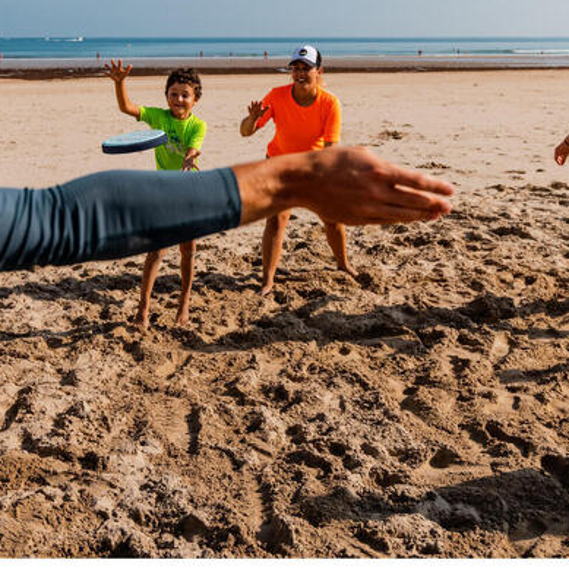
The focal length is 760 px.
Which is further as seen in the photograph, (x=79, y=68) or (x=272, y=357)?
(x=79, y=68)

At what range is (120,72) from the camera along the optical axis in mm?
5120

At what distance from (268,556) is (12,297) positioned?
3219 millimetres

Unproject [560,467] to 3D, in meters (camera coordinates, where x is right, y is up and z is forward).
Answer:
(1.23, -0.80, 3.78)

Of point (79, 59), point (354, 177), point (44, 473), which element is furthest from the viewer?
point (79, 59)

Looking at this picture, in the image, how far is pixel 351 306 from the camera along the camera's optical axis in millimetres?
5538

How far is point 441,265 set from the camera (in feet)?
20.9

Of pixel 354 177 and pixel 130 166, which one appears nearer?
pixel 354 177

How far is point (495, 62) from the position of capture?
1610 inches

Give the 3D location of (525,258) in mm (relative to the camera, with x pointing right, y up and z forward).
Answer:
(1969, 240, 6581)

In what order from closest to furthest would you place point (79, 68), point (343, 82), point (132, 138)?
point (132, 138), point (343, 82), point (79, 68)

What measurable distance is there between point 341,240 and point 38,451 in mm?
3103

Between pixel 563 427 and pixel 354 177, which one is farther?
pixel 563 427

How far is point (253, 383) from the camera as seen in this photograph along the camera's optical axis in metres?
4.39

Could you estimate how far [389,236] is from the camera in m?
7.09

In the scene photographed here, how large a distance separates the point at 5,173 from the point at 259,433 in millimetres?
6511

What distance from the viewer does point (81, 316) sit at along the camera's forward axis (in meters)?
5.25

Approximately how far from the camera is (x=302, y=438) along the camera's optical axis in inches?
154

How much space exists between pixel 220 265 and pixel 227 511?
3.23 metres

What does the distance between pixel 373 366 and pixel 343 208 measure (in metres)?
3.10

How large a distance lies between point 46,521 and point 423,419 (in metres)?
1.96

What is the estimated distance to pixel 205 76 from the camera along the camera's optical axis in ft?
86.3

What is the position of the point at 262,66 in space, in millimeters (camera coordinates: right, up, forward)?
(-939, 9839, 33597)
